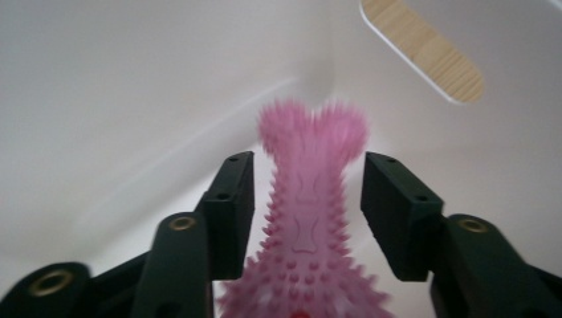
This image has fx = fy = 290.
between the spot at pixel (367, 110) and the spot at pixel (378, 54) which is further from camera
spot at pixel (367, 110)
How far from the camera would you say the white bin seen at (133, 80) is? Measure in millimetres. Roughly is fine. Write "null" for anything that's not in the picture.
166
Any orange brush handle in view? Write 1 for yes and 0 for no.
0
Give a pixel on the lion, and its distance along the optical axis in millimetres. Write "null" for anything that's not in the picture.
null
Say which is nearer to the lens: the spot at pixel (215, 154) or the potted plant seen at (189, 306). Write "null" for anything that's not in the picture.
null
